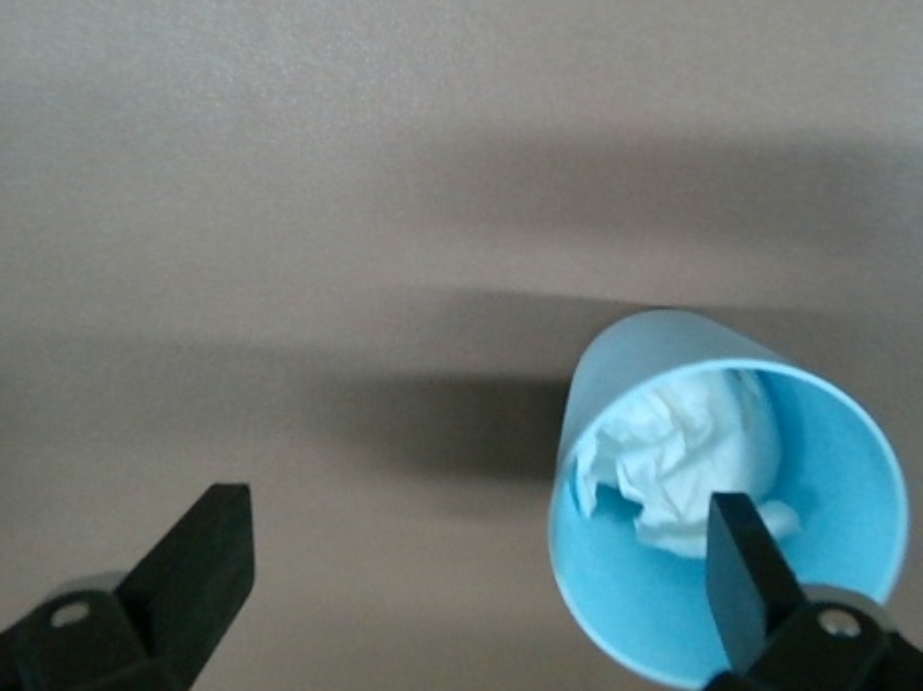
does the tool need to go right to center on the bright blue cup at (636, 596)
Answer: yes
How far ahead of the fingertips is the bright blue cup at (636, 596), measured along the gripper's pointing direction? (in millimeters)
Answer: 23 millimeters
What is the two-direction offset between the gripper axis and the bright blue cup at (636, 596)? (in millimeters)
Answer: 37 millimeters to the right, 28 millimeters down
